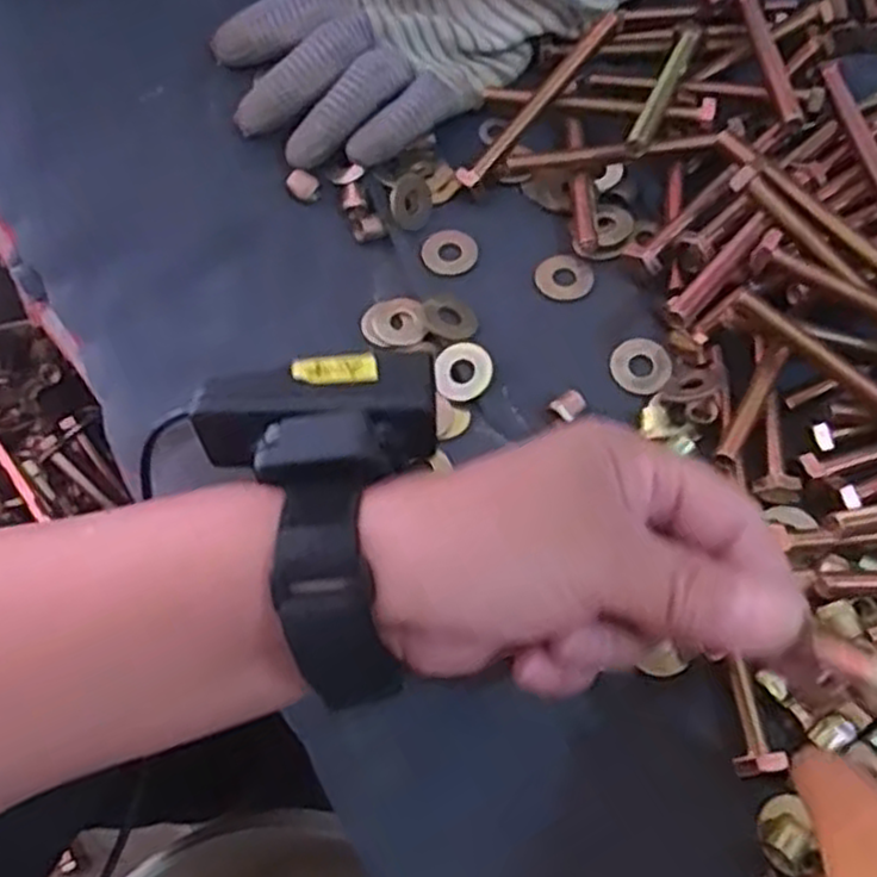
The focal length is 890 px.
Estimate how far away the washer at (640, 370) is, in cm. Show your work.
Opposite edges: (609, 367), (672, 367)
Physical size ~ 2.6 cm
Size in pixels = 672 - 609 = 63 px
Distance from the camera = focal length * physical size / size in pixels = 890 * 2.6 / 63 = 36.7 cm
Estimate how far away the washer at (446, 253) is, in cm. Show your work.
Opposite edges: (420, 253), (478, 253)
Physical size ~ 2.6 cm
Size in pixels = 478 - 420 = 58 px
Distance from the camera = focal length * physical size / size in pixels = 890 * 2.6 / 58 = 39.9 cm
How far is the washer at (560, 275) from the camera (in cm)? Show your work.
Opposite edges: (533, 278), (594, 278)
Physical size ~ 2.7 cm
Size in pixels = 594 - 533 = 61 px
Distance from the camera = focal length * physical size / size in pixels = 890 * 2.7 / 61 = 39.4 cm
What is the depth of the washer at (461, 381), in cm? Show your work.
Opposite edges: (464, 341), (464, 403)
Physical size ~ 2.5 cm
Size in pixels = 403 - 341 = 62 px
Distance from the camera = focal length * physical size / size in pixels = 890 * 2.5 / 62 = 35.9 cm
